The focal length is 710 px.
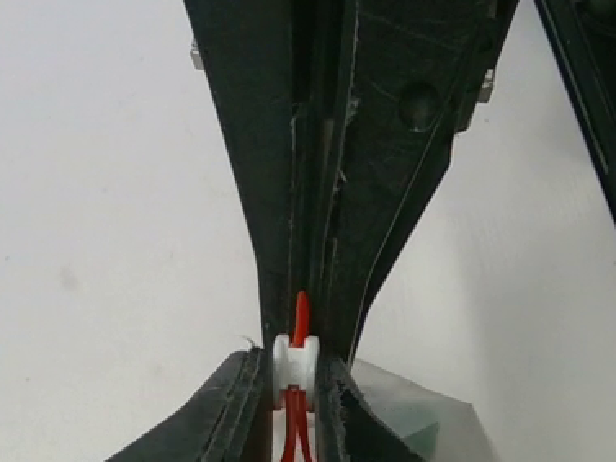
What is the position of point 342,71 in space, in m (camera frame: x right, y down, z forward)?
(0.006, -0.030, 0.136)

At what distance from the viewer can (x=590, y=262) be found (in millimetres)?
386

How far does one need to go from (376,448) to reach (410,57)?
2.73 inches

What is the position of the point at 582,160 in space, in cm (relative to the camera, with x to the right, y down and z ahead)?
(16.0, -4.1, 41.6)

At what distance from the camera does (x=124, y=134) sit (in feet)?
1.78

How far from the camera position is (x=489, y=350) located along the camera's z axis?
381mm

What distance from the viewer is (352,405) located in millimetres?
107

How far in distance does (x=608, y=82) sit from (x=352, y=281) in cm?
33.4

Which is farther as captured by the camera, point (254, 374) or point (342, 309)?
point (342, 309)

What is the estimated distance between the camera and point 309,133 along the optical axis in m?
0.14

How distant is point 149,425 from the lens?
0.42 metres

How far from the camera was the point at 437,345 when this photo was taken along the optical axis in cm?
39.1

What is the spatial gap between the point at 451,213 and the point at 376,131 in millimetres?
299

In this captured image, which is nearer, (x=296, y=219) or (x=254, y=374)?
(x=254, y=374)

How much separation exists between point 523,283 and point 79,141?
352 mm

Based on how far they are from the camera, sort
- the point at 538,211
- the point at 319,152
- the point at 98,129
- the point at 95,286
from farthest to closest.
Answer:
the point at 98,129 > the point at 95,286 > the point at 538,211 > the point at 319,152

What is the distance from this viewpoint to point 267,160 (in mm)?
145

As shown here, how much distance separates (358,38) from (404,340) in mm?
292

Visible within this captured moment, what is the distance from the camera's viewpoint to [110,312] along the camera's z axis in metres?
0.47

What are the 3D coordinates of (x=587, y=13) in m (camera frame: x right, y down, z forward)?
(0.171, -0.132, 0.442)

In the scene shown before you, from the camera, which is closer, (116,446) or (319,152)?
(319,152)

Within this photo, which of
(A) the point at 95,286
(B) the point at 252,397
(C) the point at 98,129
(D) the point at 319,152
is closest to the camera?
(B) the point at 252,397

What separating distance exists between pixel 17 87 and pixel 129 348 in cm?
28.2
